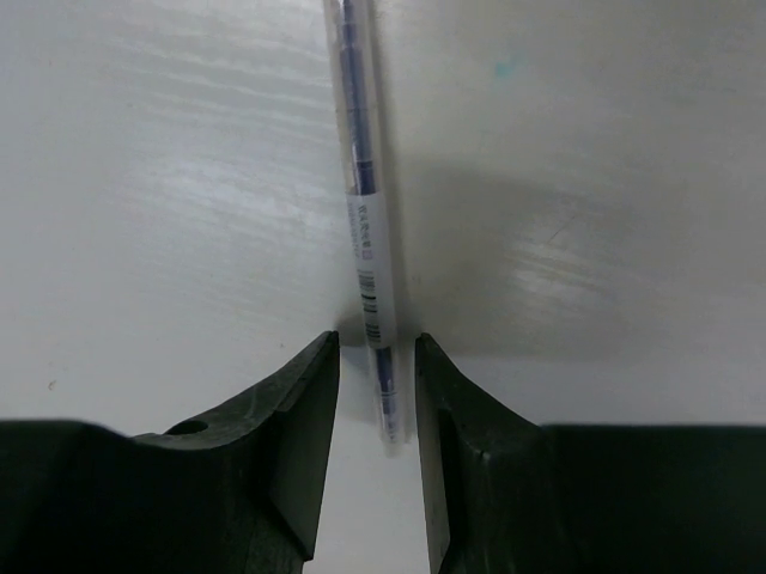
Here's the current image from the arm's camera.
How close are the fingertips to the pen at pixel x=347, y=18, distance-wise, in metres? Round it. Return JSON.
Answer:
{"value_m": 0.09}
